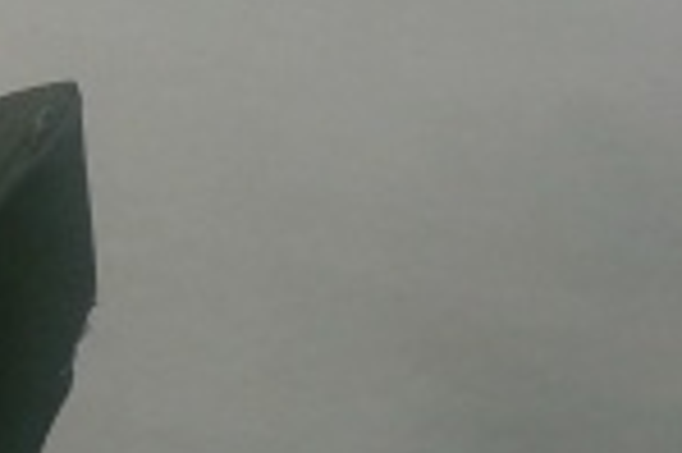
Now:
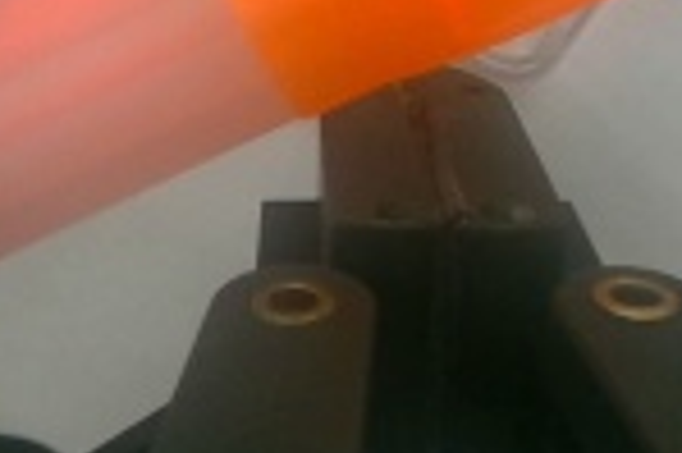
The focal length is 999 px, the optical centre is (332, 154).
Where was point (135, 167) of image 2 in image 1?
out of view
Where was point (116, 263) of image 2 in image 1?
out of view
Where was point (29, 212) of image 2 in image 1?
out of view
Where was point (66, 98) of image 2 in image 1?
out of view
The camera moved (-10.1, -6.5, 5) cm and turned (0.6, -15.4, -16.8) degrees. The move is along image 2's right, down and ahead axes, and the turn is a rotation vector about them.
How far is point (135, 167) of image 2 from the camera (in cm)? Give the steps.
Same point in image 1: out of view, so can't triangulate
Estimated depth ≈ 6.2 cm
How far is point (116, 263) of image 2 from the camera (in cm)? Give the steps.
Same point in image 1: out of view, so can't triangulate
Estimated depth ≈ 16.5 cm
